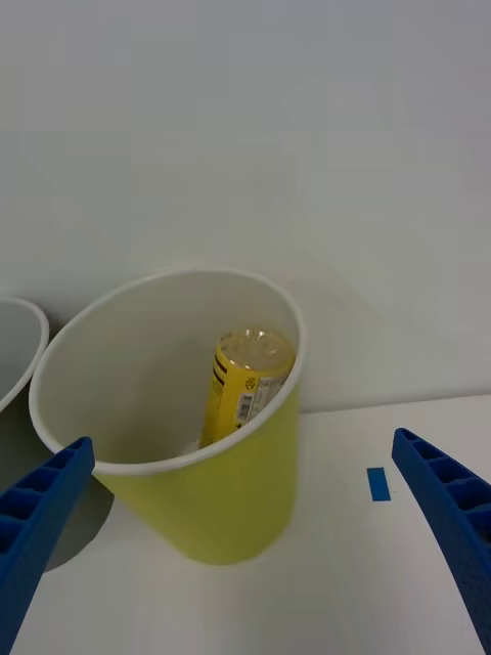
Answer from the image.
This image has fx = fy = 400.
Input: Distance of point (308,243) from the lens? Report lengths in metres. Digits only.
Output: 0.359
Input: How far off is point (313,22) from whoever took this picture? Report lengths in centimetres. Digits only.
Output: 25.9
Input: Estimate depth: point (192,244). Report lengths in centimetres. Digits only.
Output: 36.2
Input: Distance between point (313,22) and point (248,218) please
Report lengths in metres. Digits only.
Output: 0.142
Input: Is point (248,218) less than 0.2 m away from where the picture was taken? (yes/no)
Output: no
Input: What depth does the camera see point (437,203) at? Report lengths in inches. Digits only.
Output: 13.0
